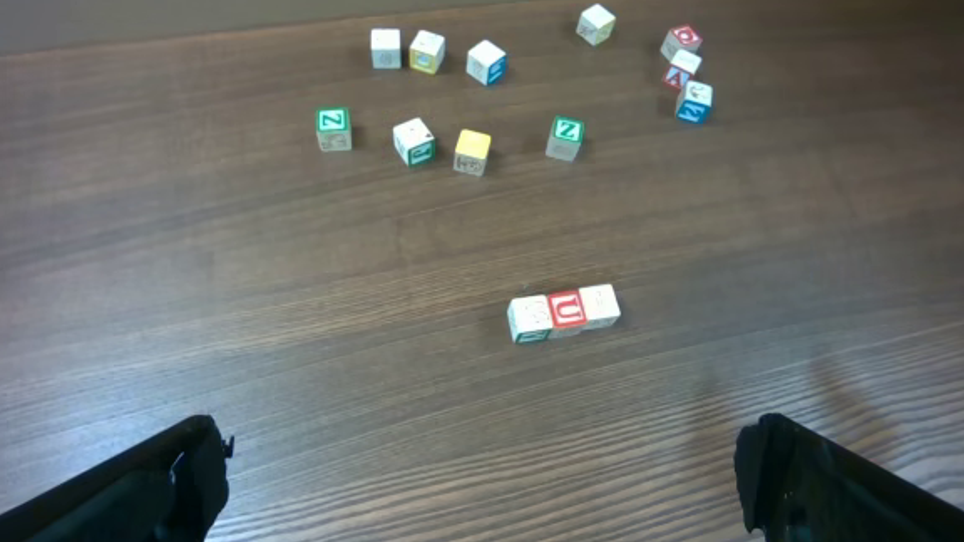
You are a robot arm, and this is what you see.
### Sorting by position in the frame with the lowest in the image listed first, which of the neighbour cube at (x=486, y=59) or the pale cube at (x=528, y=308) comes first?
the pale cube

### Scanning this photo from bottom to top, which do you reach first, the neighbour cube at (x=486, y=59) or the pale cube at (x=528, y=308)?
the pale cube

